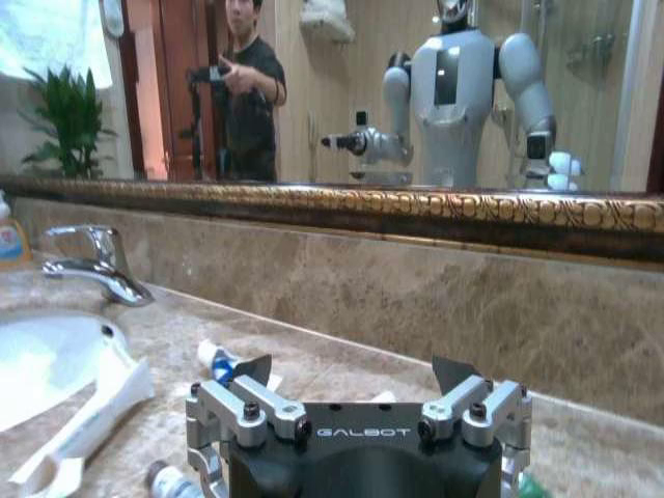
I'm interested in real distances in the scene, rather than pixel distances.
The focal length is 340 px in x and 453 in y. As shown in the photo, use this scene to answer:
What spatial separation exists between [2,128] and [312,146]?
5.954 ft

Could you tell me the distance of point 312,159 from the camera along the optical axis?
273.6cm

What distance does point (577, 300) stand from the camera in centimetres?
36.6

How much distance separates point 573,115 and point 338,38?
1.788 meters

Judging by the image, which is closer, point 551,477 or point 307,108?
point 551,477

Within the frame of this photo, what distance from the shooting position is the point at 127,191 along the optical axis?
75.6cm

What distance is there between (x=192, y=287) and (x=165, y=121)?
233.1cm

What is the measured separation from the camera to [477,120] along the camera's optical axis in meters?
1.174

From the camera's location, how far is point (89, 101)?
121.7 cm

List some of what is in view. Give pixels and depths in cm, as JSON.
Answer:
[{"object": "tube", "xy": [217, 359], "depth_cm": 44.7}, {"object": "paper strip", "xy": [93, 410], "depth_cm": 34.0}]

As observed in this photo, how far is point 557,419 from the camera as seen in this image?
36.4 cm

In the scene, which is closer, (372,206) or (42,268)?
(372,206)

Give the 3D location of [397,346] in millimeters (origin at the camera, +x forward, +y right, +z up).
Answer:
(482, 89, -95)

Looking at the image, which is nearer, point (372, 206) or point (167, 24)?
point (372, 206)

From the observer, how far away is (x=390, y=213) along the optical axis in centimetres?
44.8

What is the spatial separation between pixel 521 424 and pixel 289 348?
1.316 feet

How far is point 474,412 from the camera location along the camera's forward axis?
0.126m

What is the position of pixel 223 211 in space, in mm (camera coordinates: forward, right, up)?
(617, -205, 63)
